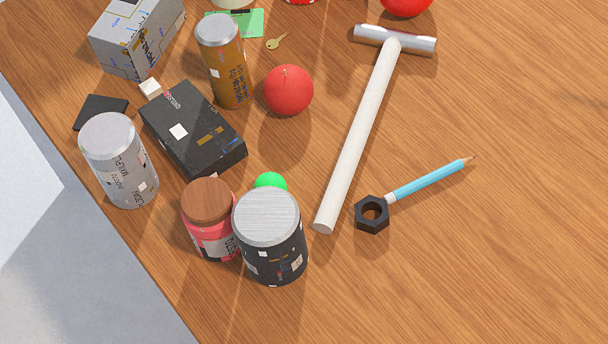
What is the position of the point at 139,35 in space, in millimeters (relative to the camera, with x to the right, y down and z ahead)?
(-215, -179, 1074)

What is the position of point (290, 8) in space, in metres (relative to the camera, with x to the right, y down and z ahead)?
(-0.019, -0.232, 1.167)

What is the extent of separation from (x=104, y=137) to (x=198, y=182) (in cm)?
12.1

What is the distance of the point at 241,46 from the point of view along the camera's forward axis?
100.7 cm

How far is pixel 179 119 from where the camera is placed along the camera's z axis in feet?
3.42

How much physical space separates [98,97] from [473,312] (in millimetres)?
566

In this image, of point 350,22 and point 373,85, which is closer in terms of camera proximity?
point 373,85

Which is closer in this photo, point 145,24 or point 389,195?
point 389,195

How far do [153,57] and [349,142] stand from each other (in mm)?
312

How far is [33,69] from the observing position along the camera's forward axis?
3.785ft

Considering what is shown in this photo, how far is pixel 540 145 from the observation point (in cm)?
100.8

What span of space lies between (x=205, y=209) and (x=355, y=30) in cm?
36.1

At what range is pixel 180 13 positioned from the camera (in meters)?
1.16

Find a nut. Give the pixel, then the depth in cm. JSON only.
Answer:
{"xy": [371, 205], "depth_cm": 97.4}

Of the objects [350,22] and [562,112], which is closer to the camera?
[562,112]

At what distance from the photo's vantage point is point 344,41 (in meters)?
1.13

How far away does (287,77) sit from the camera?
3.364 feet

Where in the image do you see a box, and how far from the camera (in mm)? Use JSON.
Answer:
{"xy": [193, 132], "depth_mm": 1029}

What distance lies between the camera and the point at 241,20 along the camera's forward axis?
3.817 feet
